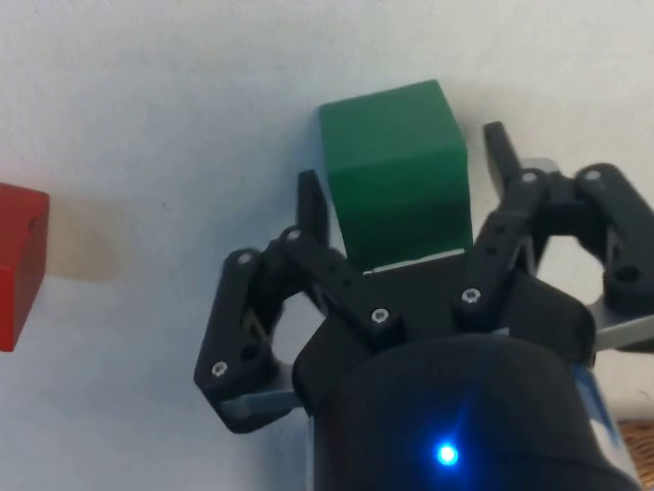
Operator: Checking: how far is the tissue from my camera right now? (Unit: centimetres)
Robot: I don't see a tissue.
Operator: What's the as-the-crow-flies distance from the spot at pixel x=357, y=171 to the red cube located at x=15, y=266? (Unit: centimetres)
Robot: 13.2 cm.
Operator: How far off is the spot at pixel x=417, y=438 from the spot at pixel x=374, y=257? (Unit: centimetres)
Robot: 12.7 cm.
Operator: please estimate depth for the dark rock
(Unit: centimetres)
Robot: I don't see the dark rock anywhere in the frame.
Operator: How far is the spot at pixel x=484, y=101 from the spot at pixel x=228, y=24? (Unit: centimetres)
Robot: 10.6 cm.
